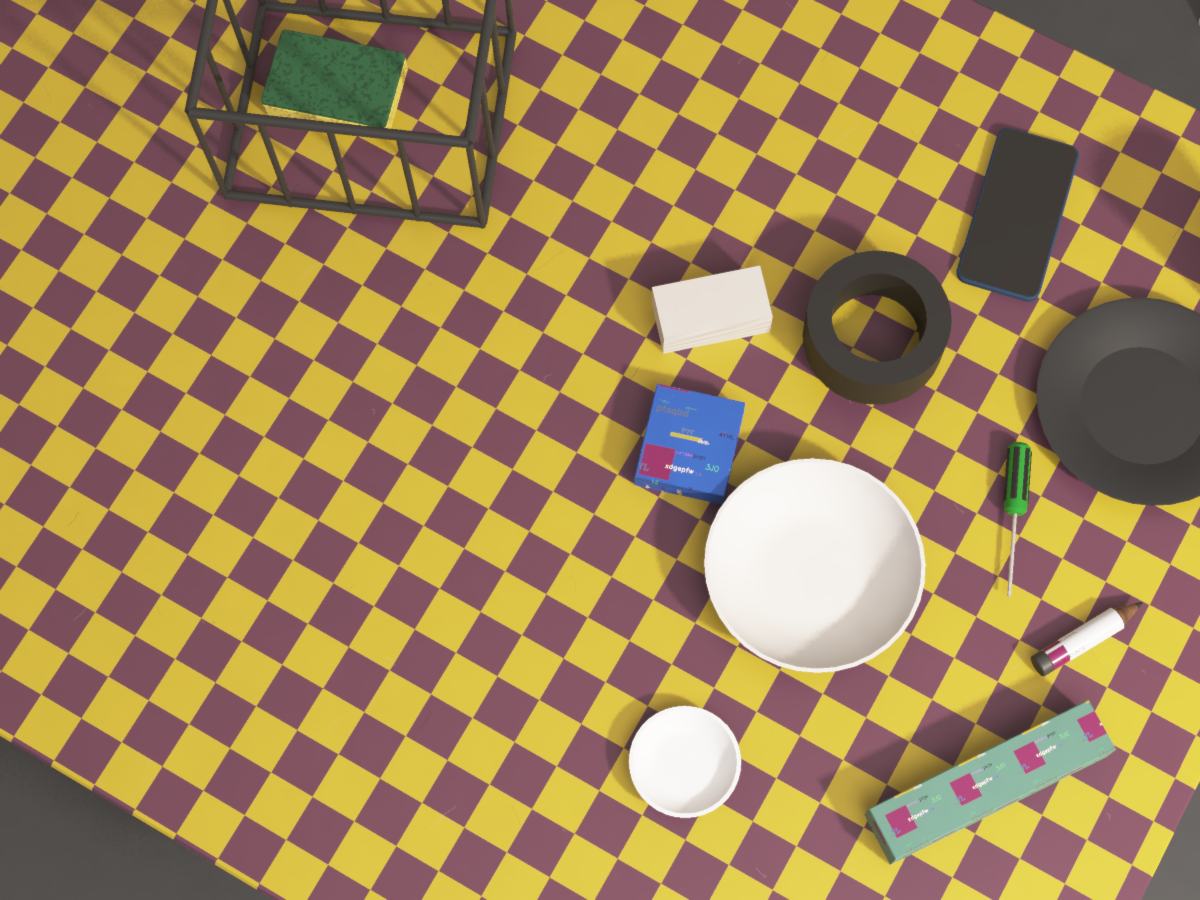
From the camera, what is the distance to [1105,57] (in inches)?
110.55

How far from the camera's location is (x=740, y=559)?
170.0 cm

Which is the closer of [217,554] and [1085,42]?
[217,554]

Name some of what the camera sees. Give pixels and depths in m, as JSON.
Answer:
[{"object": "sponge", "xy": [334, 81], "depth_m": 1.812}, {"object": "marker", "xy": [1082, 638], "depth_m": 1.667}]

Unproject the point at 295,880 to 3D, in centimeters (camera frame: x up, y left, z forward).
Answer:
(-32.9, 23.3, 163.9)

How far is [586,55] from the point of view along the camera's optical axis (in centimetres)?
184.6

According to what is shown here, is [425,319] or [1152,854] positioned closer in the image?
[1152,854]

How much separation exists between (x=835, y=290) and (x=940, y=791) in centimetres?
40.6

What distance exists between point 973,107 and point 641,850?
2.256 feet

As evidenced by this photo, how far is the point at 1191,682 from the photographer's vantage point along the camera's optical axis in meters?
1.674

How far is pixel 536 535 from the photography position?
171.8 centimetres

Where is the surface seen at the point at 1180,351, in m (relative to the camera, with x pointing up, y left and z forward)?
(0.080, -0.473, 1.749)

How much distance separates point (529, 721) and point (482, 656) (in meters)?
0.064

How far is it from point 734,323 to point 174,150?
50.3 cm

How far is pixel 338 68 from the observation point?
71.49 inches

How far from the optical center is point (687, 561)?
171.0 cm

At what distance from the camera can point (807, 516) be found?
171.5 centimetres

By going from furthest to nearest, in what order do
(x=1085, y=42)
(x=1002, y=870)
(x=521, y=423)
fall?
(x=1085, y=42) > (x=521, y=423) > (x=1002, y=870)
